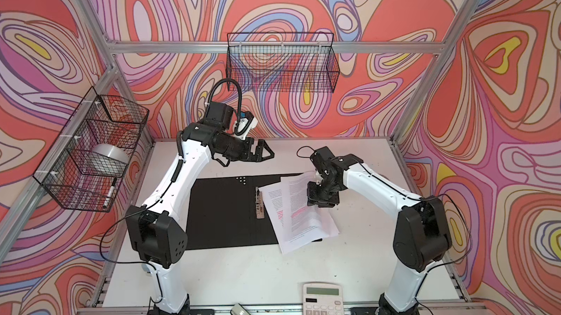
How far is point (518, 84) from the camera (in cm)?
67.5
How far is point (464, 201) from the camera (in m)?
0.84
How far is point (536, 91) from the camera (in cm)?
63.2
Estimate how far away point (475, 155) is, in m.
0.81
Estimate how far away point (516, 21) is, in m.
0.68
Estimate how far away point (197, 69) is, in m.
1.01
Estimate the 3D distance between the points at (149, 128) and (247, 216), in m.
0.65
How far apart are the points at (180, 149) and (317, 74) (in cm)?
71.8
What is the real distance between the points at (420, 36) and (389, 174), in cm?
53.8
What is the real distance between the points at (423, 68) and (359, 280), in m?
0.84
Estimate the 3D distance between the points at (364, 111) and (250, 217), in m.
0.71
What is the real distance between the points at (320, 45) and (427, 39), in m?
0.40
